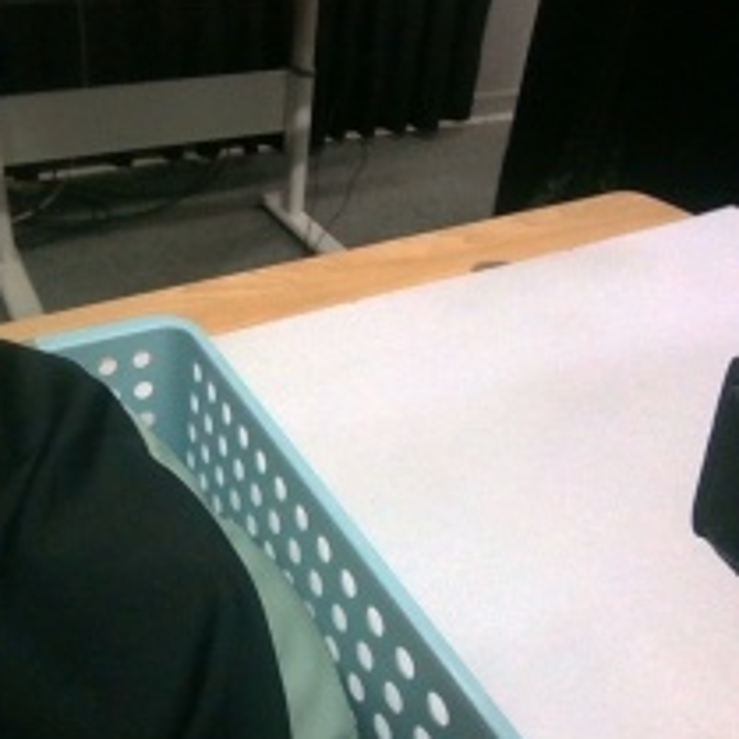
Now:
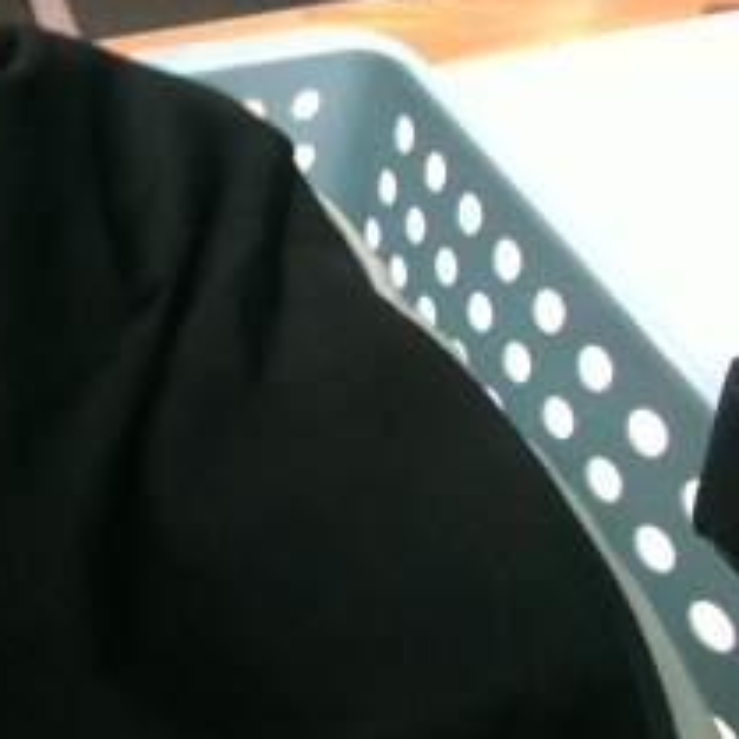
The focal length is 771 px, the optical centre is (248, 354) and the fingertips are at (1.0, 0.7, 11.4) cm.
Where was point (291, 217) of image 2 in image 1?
[106, 421]
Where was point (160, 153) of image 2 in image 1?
[37, 390]
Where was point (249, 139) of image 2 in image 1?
[82, 384]
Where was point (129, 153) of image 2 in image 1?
[21, 390]
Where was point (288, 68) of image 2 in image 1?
[125, 340]
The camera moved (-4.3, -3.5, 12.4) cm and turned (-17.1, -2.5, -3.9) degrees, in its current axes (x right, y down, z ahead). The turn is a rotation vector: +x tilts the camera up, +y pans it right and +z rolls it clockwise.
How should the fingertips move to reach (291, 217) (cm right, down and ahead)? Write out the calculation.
In image 1: (106, 421)
Lens distortion: small
Without the rotation = (106, 421) rotated by (17.1, 2.5, 3.9) degrees = (142, 180)
Shift in x = 142 - 291 = -149 px
Pixels from centre = 142 - 248 = -106 px
Depth = (focal length · move right - pixels from centre · move ahead) / shift = (771 · (-4.3) - (-106) · 12.4) / (-149) = (-3315.3 - (-1314.4)) / (-149) = -2000.9 / (-149) = 13.4 cm
Right of the camera = (x - centre x) · depth / focal length = (291 - 248) · 13.4 / 771 = 0.7 cm
Down from the camera = (y - centre y) · depth / focal length = (217 - 354) · 13.4 / 771 = -2.4 cm
Offset = (right, down, depth) - fingertips = (0.7, -2.4, 13.4) - (1.0, 0.7, 11.4) = (-0.3, -3.1, 2.0) cm
If I closed now, would that point be between the fingertips? no
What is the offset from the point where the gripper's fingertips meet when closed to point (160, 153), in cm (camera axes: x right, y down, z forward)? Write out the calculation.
In image 1: (37, 390)
Lens distortion: small
Without the rotation = (37, 390) rotated by (17.1, 2.5, 3.9) degrees = (72, 143)
Shift in x = 72 - 160 = -88 px
Pixels from centre = 72 - 248 = -176 px
Depth = (focal length · move right - pixels from centre · move ahead) / shift = (771 · (-4.3) - (-176) · 12.4) / (-88) = (-3315.3 - (-2182.4)) / (-88) = -1132.9 / (-88) = 12.9 cm
Right of the camera = (x - centre x) · depth / focal length = (160 - 248) · 12.9 / 771 = -1.5 cm
Down from the camera = (y - centre y) · depth / focal length = (153 - 354) · 12.9 / 771 = -3.4 cm
Offset = (right, down, depth) - fingertips = (-1.5, -3.4, 12.9) - (1.0, 0.7, 11.4) = (-2.5, -4.1, 1.5) cm
If I closed now, would that point be between the fingertips? no
